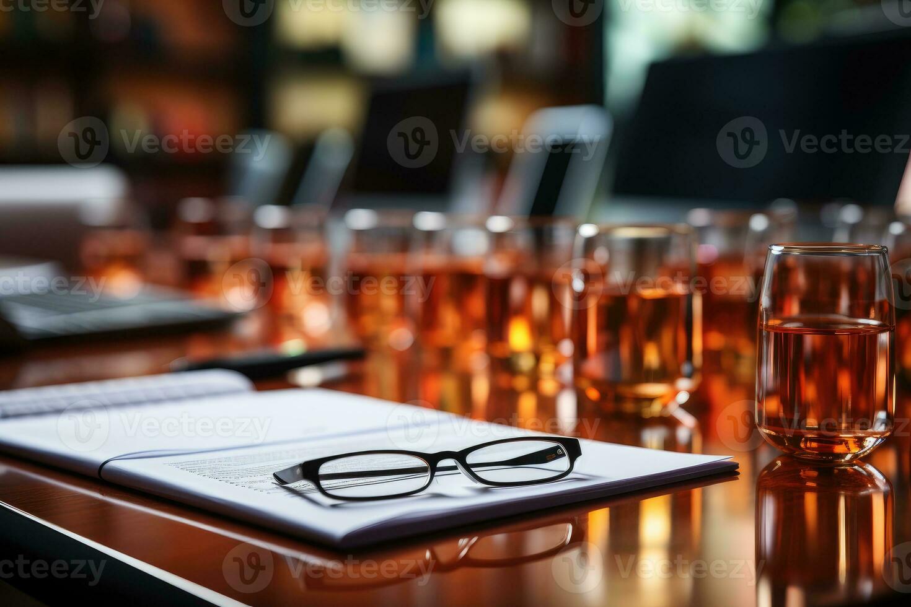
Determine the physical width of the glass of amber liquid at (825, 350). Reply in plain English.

roughly 6.1 cm

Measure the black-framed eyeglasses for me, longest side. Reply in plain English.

I'd say 13.1 cm.

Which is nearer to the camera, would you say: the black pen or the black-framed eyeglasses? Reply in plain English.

It looks like the black-framed eyeglasses is nearer.

